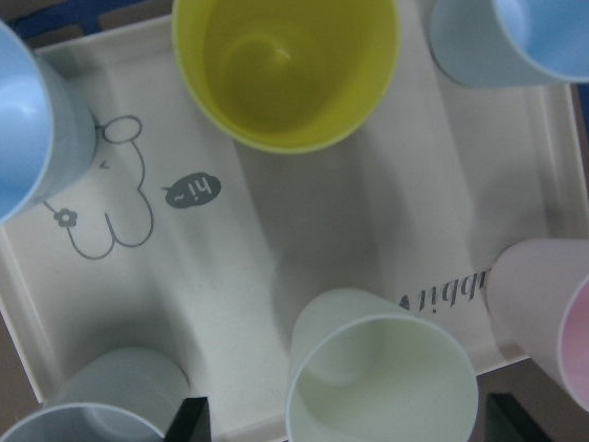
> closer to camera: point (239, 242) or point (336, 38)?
Point (336, 38) is nearer the lens.
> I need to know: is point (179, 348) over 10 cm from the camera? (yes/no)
Yes.
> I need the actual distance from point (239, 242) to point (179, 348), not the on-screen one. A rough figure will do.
The distance is about 7 cm.
